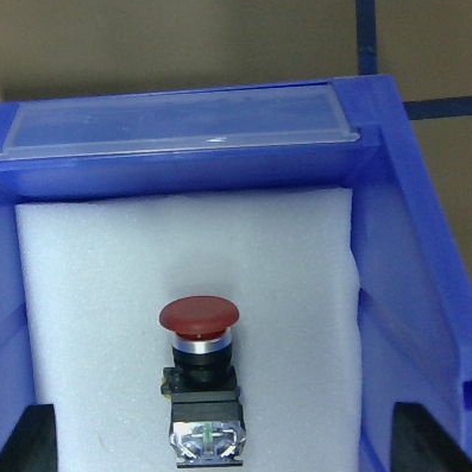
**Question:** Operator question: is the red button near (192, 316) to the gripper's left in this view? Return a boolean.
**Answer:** true

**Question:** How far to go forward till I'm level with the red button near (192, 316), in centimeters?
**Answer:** 9.9cm

